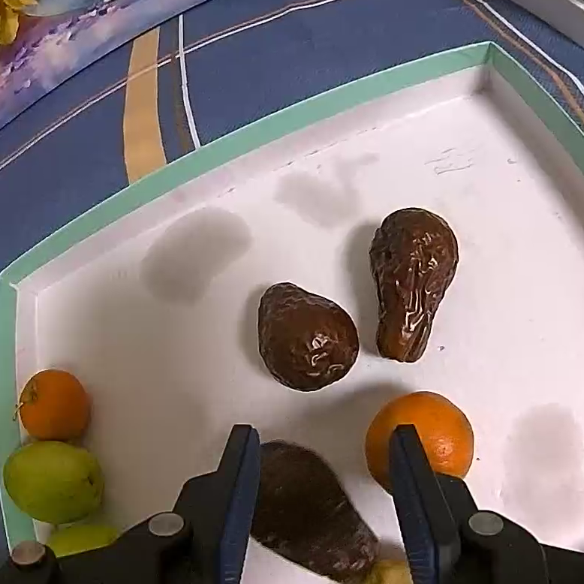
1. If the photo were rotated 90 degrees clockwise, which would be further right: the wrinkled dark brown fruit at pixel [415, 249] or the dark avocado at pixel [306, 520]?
the wrinkled dark brown fruit
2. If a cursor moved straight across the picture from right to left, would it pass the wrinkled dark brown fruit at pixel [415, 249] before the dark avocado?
yes
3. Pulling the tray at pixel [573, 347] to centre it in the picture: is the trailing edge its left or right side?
right
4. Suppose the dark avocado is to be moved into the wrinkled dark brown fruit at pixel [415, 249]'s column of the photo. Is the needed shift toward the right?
yes
